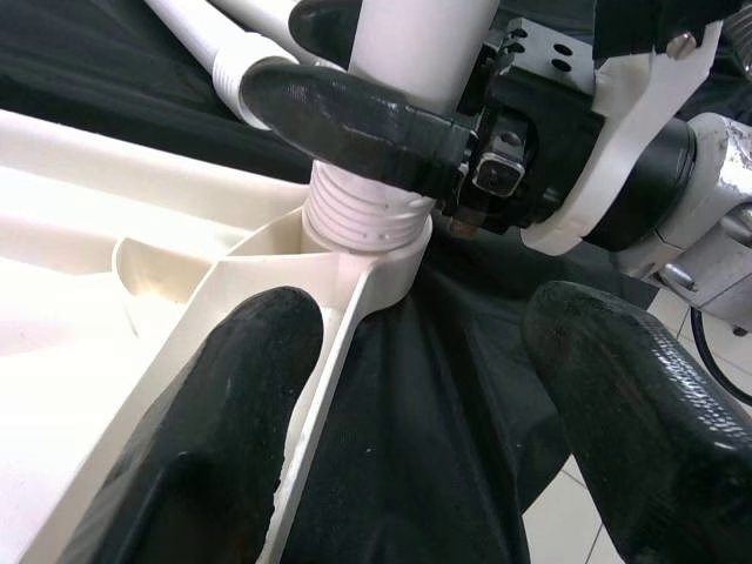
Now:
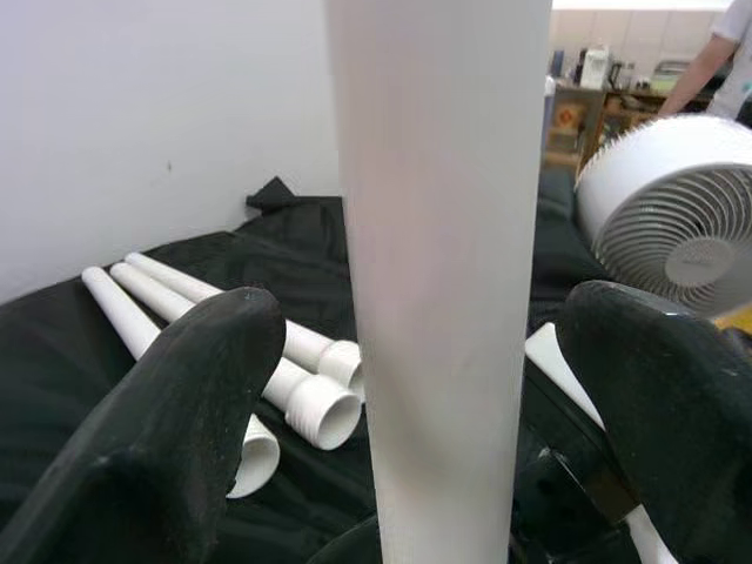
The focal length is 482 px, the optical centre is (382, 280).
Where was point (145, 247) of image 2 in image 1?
out of view
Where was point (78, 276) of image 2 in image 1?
out of view
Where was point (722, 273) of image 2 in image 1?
out of view
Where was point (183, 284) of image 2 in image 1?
out of view
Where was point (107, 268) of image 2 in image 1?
out of view
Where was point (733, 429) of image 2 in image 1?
on the gripper
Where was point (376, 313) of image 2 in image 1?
moved
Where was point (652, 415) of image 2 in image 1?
on the gripper
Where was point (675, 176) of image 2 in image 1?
out of view
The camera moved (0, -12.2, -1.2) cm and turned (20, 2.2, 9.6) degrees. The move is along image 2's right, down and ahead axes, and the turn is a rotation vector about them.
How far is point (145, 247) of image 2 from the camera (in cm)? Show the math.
Match in image 1: out of view, so can't triangulate
Depth ~ 73.2 cm
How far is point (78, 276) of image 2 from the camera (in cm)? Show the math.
Match in image 1: out of view, so can't triangulate
Depth ~ 64.0 cm
